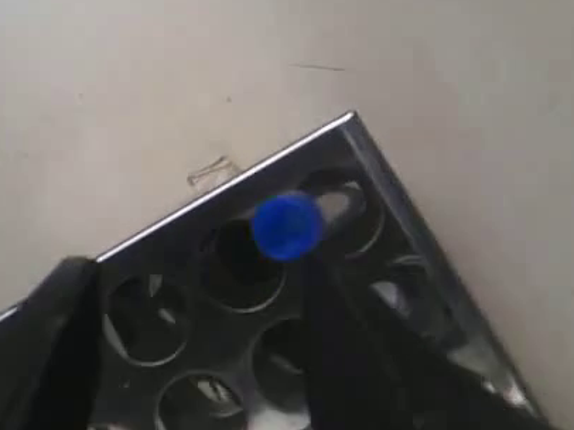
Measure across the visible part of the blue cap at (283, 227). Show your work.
Real span ~ 1.3 cm
Endpoints: (255, 242), (319, 210)
Span in pixels = sqrt((319 - 255)**2 + (242 - 210)**2) = 72 px
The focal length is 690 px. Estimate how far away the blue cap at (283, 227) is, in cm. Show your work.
Depth = focal length * real span / span in pixels = 690 * 1.3 / 72 = 12.5 cm
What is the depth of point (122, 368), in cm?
16.5
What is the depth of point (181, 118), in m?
0.255
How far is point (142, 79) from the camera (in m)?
0.258
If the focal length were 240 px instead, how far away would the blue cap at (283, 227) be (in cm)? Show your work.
Depth = focal length * real span / span in pixels = 240 * 1.3 / 72 = 4.3 cm
